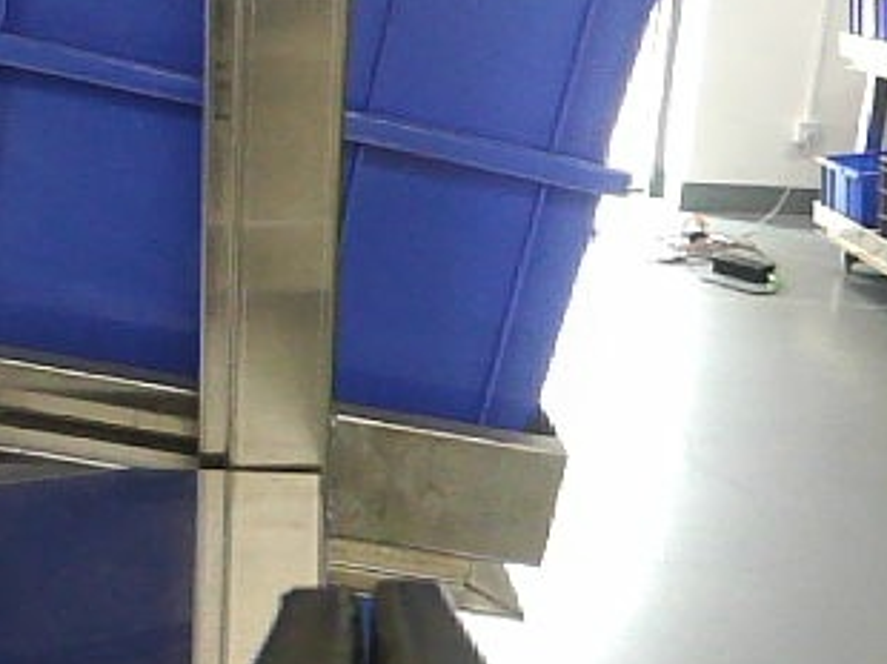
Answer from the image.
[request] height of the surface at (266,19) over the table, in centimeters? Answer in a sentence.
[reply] Relative to the table, the height of the surface at (266,19) is 21.1 centimetres.
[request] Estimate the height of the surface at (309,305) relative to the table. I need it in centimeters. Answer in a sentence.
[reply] The surface at (309,305) is 8.2 centimetres above the table.
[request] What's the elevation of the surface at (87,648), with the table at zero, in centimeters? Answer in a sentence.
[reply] Measured up from the table, the surface at (87,648) is at 0.0 centimetres.
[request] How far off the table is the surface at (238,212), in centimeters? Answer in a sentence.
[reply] Relative to the table, the height of the surface at (238,212) is 12.4 centimetres.
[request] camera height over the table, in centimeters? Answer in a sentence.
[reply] The camera is 25.7 centimetres above the table.
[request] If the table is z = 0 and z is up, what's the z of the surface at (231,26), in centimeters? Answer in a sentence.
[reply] Measured up from the table, the surface at (231,26) is at 20.7 centimetres.
